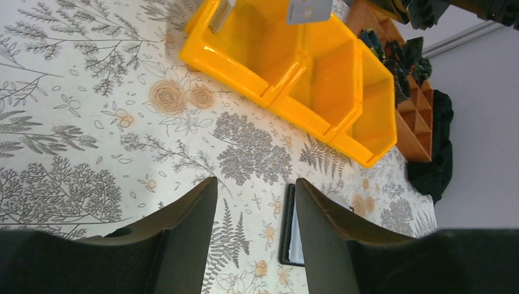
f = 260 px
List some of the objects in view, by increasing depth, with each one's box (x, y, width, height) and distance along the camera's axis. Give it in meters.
- yellow plastic bin: [179, 0, 125, 107], 0.380 m
- yellow plastic bin: [268, 14, 94, 129], 0.435 m
- yellow plastic bin: [329, 40, 68, 128], 0.479 m
- black cloth: [359, 29, 73, 77], 0.601 m
- brown compartment organizer: [346, 0, 87, 162], 0.614 m
- black cloth: [407, 90, 47, 114], 0.614 m

